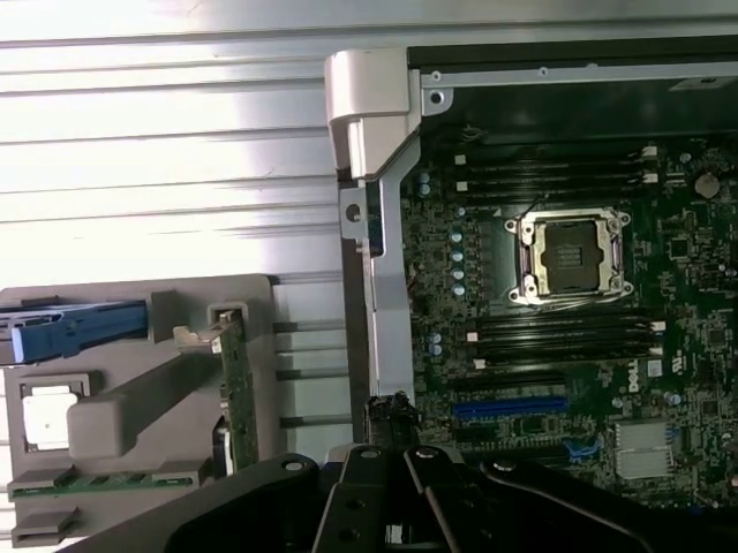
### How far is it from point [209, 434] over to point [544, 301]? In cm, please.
29.2 cm

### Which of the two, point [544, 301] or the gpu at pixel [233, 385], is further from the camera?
Point [544, 301]

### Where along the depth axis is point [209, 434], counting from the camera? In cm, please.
37.1 cm

